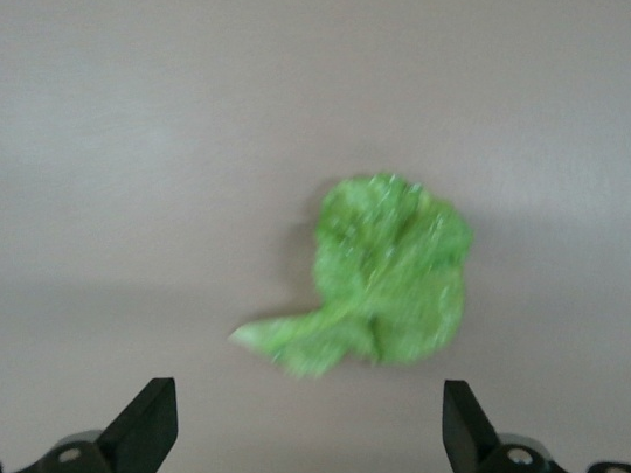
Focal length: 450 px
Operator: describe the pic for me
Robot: A crinkled green leaf, like lettuce, lies on a plain grayish surface with two black gripper fingers at the bottom corners.
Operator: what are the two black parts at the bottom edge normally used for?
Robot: gripping and holding objects
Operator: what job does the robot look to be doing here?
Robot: It looks like the gripper is lining up to pick the green leaf off a plain surface.
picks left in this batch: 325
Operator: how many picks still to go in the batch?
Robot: 325 picks
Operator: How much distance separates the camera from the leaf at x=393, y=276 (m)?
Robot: Maybe 0.302 metres.
